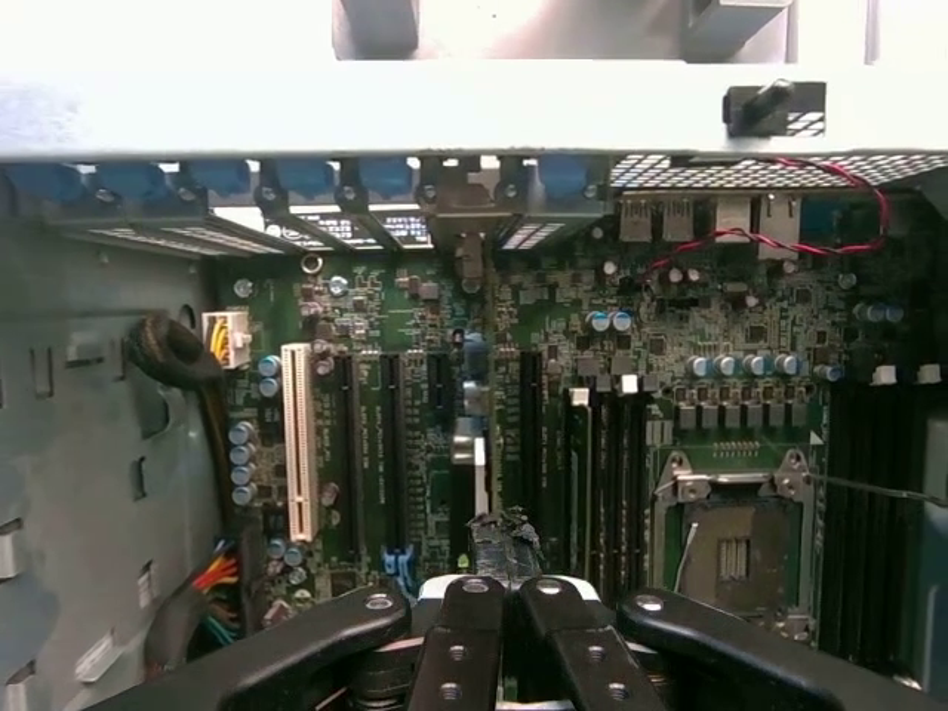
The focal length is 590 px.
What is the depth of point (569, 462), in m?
0.261
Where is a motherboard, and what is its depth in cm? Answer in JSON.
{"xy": [603, 388], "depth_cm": 24.5}
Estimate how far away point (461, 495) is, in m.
0.192
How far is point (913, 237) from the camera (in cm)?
26.2
